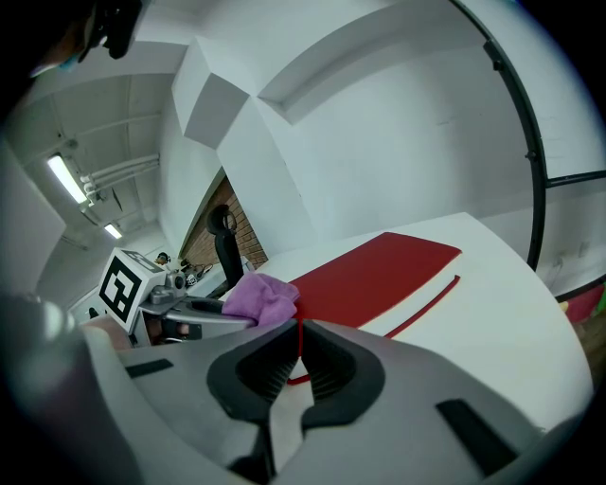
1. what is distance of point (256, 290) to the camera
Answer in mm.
Roughly 175 millimeters.
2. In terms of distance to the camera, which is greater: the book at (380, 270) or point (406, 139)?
Point (406, 139), it's more distant.
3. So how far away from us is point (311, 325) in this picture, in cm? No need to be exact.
Its depth is about 9 centimeters.
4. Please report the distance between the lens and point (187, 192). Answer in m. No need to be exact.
Somewhere near 1.24 meters.
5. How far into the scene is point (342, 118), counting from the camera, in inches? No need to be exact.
Roughly 18 inches.
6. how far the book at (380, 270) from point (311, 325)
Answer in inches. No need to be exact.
Best guess: 5 inches.
